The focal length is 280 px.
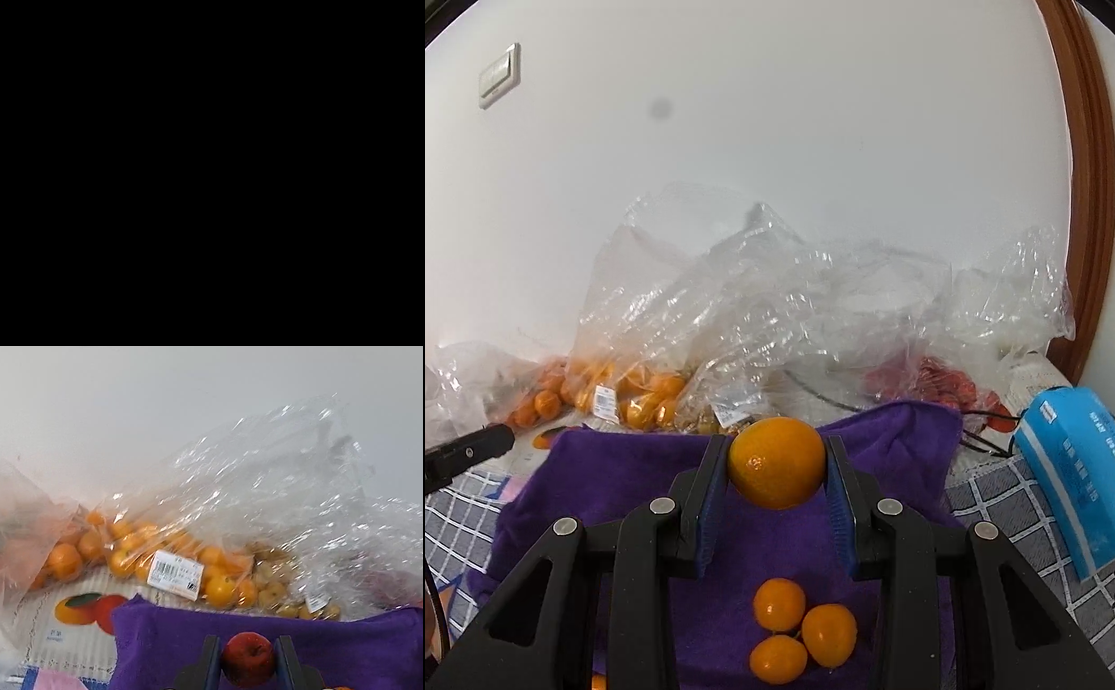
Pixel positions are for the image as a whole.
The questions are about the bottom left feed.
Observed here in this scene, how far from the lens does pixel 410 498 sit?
0.378 m

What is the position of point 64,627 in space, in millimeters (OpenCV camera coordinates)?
(-139, 92, 214)

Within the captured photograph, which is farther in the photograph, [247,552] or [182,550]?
[247,552]

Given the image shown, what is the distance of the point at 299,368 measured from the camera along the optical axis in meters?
0.278

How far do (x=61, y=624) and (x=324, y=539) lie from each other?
0.937 feet

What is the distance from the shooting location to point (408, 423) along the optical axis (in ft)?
1.030

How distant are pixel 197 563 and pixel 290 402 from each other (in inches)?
8.42

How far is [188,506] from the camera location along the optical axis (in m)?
0.278

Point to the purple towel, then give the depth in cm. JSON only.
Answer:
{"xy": [377, 666], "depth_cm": 23.3}

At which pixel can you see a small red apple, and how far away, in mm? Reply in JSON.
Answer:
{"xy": [248, 658], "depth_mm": 96}

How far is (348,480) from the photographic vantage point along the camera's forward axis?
312mm

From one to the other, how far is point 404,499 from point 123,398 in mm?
436

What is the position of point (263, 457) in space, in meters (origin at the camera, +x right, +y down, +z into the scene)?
(0.050, -0.061, 0.268)

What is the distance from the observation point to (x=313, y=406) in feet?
0.715

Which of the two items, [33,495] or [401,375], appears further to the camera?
[401,375]

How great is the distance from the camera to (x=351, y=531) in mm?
279

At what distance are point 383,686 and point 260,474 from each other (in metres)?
0.267

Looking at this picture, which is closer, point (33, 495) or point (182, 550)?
point (33, 495)

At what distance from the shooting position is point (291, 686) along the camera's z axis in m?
0.072
